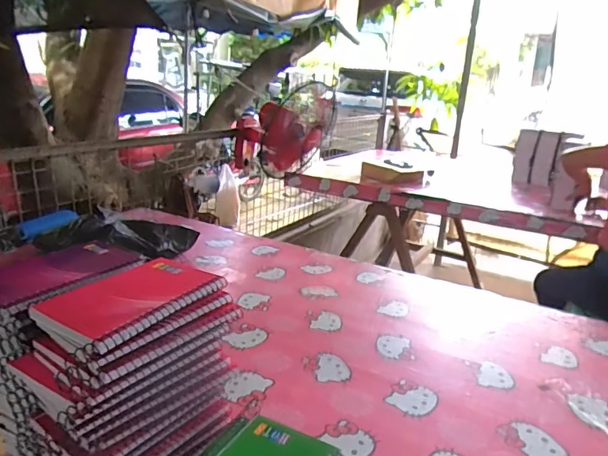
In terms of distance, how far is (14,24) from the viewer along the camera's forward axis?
7.505ft

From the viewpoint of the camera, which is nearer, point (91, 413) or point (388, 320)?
point (91, 413)

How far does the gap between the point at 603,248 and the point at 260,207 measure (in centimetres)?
148.1

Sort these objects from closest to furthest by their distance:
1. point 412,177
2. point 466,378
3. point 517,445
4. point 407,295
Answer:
1. point 517,445
2. point 466,378
3. point 407,295
4. point 412,177

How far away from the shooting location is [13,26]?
2.290 meters

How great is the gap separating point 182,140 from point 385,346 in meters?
1.324

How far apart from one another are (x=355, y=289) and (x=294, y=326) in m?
0.226

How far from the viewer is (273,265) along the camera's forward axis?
1217 millimetres

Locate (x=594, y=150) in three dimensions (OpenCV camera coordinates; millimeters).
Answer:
(1033, -276, 1646)

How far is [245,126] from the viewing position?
208.4 cm

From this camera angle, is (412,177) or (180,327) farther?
(412,177)

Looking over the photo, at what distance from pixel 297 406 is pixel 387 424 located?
0.132 metres

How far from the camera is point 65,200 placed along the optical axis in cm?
146.8

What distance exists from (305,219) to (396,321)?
73.77 inches

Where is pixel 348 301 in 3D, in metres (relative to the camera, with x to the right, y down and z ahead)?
(0.098, 0.162, 1.019)

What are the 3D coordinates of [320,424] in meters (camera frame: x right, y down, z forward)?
(0.023, 0.278, 0.653)

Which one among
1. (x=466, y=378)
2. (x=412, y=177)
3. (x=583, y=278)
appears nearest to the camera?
(x=466, y=378)

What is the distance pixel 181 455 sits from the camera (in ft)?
1.290

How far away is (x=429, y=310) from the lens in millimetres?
1010

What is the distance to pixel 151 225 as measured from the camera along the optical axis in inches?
44.94

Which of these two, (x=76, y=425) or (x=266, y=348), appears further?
(x=266, y=348)

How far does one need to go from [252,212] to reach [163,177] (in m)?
0.669

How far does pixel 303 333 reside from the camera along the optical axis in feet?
2.921
